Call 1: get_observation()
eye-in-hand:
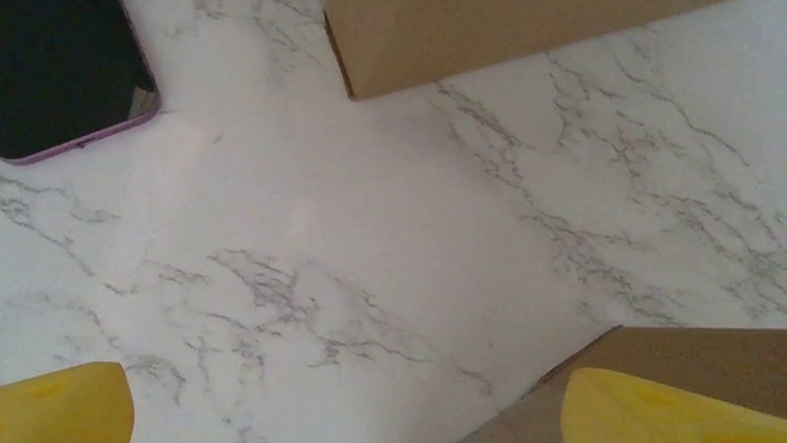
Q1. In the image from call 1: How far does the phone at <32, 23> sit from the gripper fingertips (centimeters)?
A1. Approximately 21.7 cm.

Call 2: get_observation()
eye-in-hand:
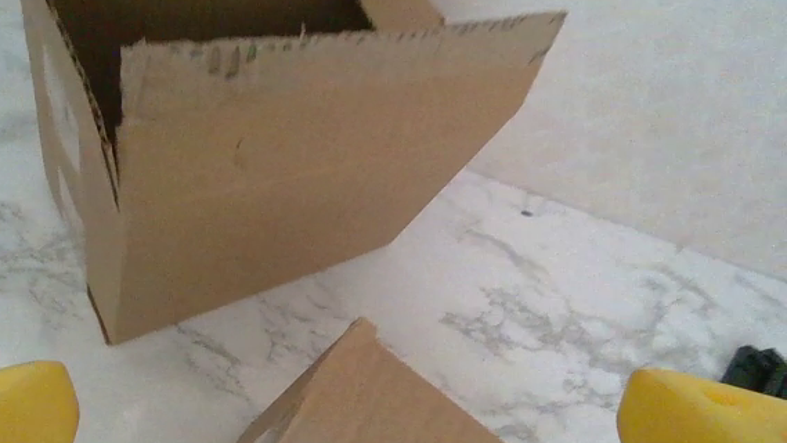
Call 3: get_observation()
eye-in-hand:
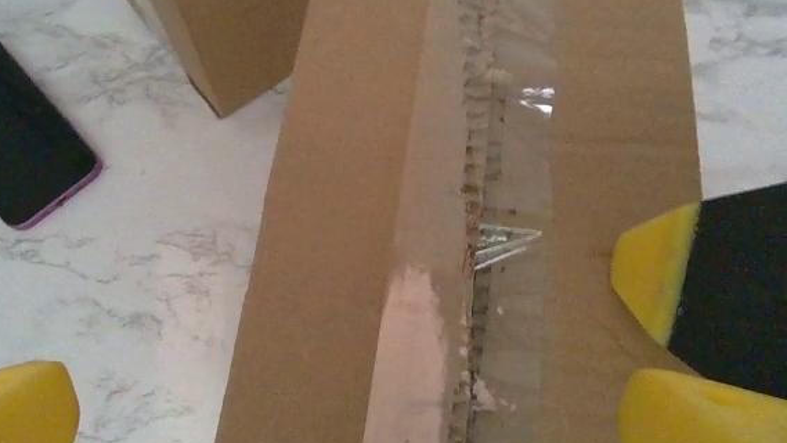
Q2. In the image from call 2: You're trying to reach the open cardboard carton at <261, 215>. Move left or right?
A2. Pretty sure it's left.

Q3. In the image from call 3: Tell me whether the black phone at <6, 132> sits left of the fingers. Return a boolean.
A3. True

